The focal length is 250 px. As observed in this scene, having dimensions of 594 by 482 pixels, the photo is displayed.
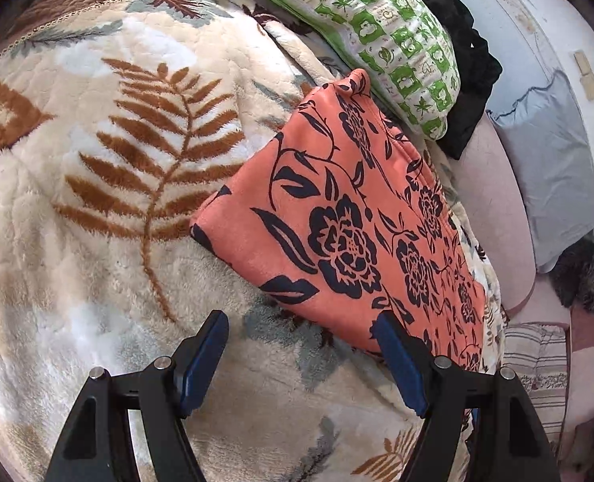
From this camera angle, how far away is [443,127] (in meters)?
0.321

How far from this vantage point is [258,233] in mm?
123

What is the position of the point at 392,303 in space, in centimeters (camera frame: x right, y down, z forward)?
(7.4, 4.8, 17.5)

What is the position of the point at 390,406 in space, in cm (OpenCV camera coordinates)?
(9.0, 16.0, 18.5)

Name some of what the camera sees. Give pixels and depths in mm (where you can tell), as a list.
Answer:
- green-and-white patterned pillow [401, 51]: 237 mm
- grey pillow [549, 155]
- black cloth [465, 87]: 356 mm
- pink sheet [489, 199]: 449 mm

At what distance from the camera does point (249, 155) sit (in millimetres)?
155

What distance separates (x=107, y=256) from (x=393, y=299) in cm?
19.2

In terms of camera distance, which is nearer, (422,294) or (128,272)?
(128,272)

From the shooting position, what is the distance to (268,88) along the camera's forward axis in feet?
0.653

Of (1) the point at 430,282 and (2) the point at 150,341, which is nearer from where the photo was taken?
(2) the point at 150,341

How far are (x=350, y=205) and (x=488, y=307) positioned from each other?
624mm

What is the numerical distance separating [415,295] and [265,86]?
0.244m

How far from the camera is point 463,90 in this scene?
1.201ft

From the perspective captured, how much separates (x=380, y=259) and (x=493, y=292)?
0.653 m

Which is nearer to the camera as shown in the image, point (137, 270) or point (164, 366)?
point (164, 366)

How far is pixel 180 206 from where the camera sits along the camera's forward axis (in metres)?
0.125

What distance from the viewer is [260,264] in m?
0.121

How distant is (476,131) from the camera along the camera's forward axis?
1.279 ft
